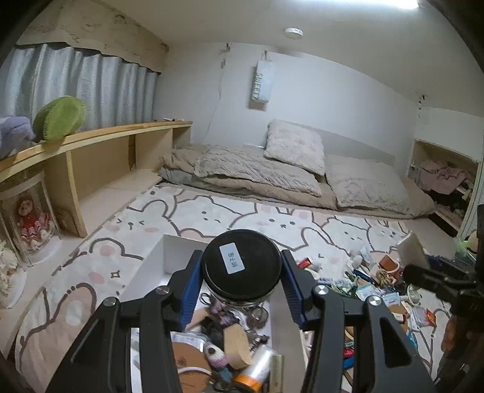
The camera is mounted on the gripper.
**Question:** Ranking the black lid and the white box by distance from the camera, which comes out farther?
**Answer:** The white box.

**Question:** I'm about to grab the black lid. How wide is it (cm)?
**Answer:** 4.8 centimetres.

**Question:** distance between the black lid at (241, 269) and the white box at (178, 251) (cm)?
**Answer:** 30.9 centimetres.

